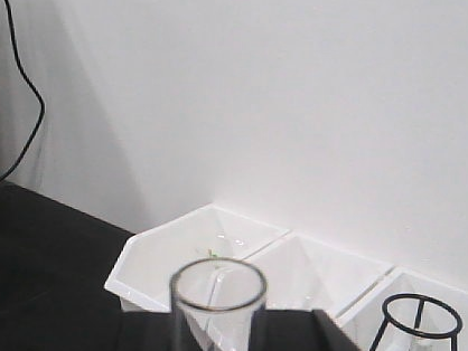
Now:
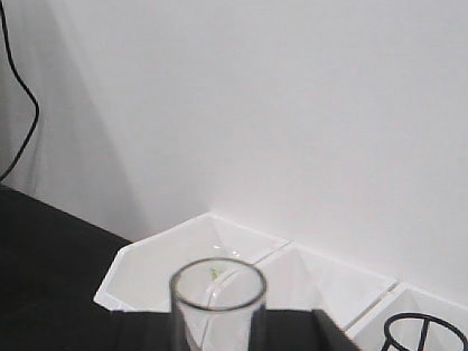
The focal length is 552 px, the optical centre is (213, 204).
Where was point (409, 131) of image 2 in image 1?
[404, 123]
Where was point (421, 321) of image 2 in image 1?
[417, 301]
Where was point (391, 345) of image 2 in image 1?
[389, 323]
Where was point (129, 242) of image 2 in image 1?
[134, 233]
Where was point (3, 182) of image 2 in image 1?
[8, 178]
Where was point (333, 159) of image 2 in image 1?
[332, 150]
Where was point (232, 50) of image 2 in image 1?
[235, 48]
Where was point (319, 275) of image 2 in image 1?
[319, 262]
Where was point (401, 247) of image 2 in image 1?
[397, 233]
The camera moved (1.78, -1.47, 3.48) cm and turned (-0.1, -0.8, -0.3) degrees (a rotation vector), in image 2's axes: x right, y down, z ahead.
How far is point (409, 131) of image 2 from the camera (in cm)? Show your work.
Match in image 1: (404, 123)
Lens distortion: small
With the camera's turn undone = (404, 123) rotated by (0.1, 0.8, 0.3) degrees = (413, 123)
Parallax in y = 123 - 131 = -8 px, too small to triangulate
Depth by eye ≈ 64.0 cm
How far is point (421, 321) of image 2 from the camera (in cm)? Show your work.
Match in image 1: (417, 301)
Lens distortion: small
With the camera's turn undone = (417, 301) rotated by (0.1, 0.8, 0.3) degrees = (425, 302)
Parallax in y = 302 - 321 = -19 px
Pixels from centre = 302 - 204 = 98 px
Depth = (focal length · move down - pixels from centre · move ahead) / parallax = (552 · (-1.47) - 98 · 3.48) / (-19) = (-811.44 - 341.04) / (-19) = -1152.48 / (-19) = 60.7 cm
